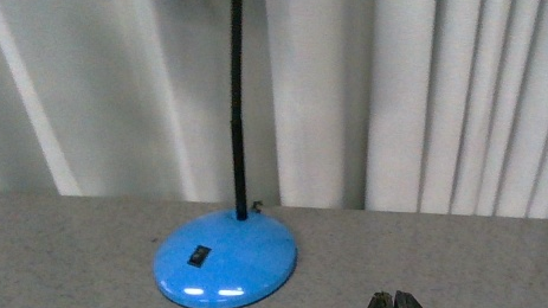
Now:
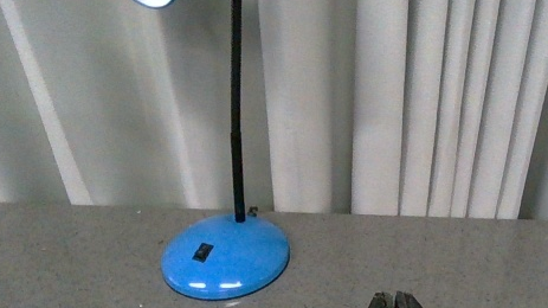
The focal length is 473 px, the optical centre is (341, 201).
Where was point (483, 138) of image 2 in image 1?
[517, 128]
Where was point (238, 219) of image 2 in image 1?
[239, 217]
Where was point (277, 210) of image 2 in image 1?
[284, 204]
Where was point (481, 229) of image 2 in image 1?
[510, 229]
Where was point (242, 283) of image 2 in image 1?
[243, 291]
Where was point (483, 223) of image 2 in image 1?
[513, 223]
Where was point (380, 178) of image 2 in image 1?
[398, 171]
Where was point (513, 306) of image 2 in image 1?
out of view
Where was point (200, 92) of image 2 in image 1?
[197, 73]
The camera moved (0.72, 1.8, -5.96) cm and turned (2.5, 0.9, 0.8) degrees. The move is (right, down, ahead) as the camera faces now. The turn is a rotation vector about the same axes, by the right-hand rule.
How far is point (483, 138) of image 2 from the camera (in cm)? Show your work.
In image 1: (517, 128)
Lens distortion: small
Corrected for the turn = (517, 128) rotated by (-2.5, -0.9, -0.8) degrees = (507, 147)
Parallax in x = 507 − 483 = 24 px
Pixels from centre = 507 − 341 = 166 px
Depth = (focal length × move right − pixels from centre × move ahead) / parallax = (473 × 0.72 − 166 × (-5.96)) / 24 = (340.56 − (-989.36)) / 24 = 1329.92 / 24 = 55.4 cm
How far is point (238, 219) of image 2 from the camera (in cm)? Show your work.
In image 1: (239, 217)
Lens distortion: small
Corrected for the turn = (239, 217) rotated by (-2.5, -0.9, -0.8) degrees = (231, 239)
Parallax in y = 239 − 219 = 20 px
Pixels from centre = 239 − 201 = 38 px
Depth = (focal length × move down − pixels from centre × move ahead) / parallax = (473 × 1.8 − 38 × (-5.96)) / 20 = (851.4 − (-226.48)) / 20 = 1077.88 / 20 = 53.9 cm
